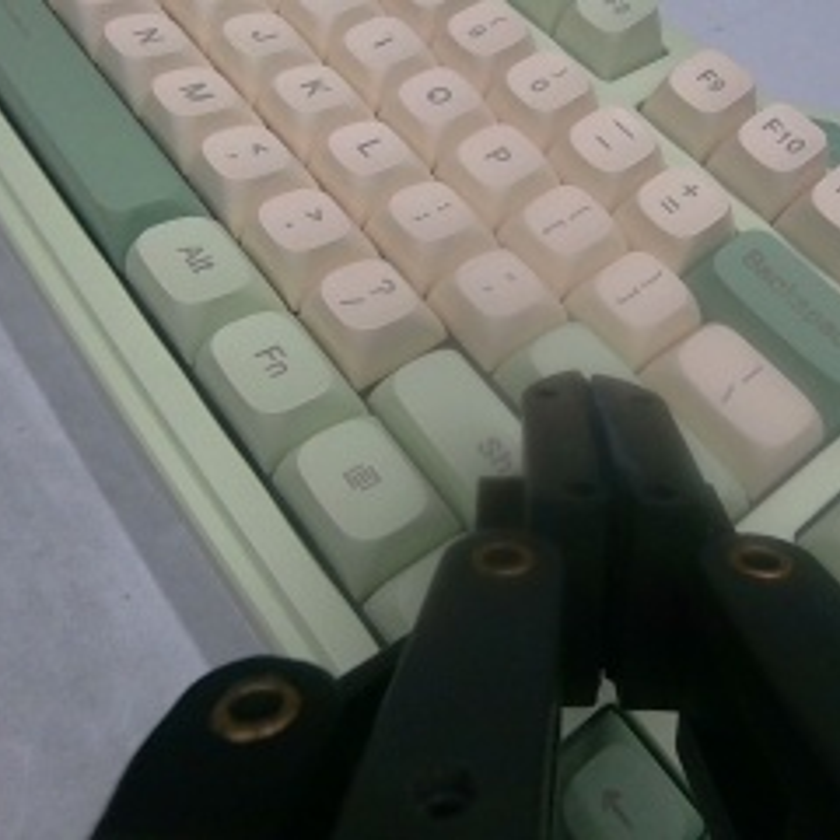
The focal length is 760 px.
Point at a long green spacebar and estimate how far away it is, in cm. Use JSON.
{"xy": [124, 190], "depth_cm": 12.4}
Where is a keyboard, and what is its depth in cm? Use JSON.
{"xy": [362, 208], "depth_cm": 13.1}
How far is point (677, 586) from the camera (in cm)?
7.5
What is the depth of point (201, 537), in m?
0.108
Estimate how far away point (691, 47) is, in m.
0.166
